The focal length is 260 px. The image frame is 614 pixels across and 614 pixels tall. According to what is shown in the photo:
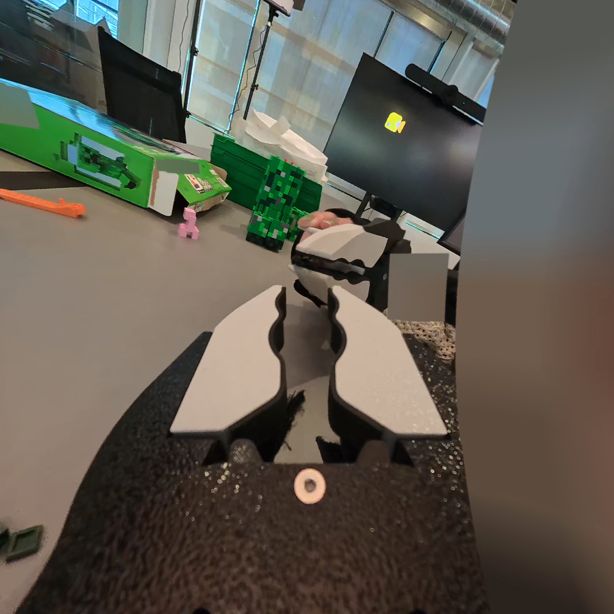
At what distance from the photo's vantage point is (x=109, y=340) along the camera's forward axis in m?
0.18

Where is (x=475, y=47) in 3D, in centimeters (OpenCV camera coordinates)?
(196.3, -302.9, 300.3)

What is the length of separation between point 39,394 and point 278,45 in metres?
4.57

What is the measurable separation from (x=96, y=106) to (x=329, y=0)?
3.00 m

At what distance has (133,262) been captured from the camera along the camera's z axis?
0.884 ft

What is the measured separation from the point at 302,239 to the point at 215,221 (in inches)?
11.47

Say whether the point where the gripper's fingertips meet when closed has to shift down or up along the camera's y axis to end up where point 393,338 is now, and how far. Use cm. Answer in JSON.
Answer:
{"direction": "down", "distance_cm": 2.0}

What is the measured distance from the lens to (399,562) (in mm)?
41

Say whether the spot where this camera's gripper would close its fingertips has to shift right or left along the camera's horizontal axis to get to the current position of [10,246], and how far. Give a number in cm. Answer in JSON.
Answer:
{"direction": "left", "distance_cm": 24.7}

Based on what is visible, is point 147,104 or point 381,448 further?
point 147,104

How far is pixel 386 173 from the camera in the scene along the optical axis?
2648 millimetres

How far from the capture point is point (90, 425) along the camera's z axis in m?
0.13

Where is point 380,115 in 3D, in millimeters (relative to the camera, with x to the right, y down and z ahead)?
(698, -1818, 2451)

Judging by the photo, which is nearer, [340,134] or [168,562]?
[168,562]

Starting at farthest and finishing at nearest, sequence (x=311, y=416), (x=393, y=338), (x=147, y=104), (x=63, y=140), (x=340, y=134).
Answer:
(x=340, y=134) → (x=147, y=104) → (x=63, y=140) → (x=311, y=416) → (x=393, y=338)

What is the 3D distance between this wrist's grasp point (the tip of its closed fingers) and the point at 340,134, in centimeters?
292.8

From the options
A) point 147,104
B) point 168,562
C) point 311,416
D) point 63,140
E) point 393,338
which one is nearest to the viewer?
point 168,562

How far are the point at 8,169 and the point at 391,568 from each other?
0.52 m

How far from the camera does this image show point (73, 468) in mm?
117

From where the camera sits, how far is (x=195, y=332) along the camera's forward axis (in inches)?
8.74

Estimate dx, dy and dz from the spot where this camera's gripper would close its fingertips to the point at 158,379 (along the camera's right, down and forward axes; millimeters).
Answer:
(-44, 30, -68)

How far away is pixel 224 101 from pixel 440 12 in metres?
2.65

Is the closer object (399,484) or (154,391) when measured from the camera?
(399,484)

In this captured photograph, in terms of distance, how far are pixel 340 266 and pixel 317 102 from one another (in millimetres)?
4286

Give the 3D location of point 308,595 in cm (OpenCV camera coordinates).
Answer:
(0.0, 4.2, 3.8)

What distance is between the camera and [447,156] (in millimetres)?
2564

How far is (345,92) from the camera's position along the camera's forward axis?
135.80 inches
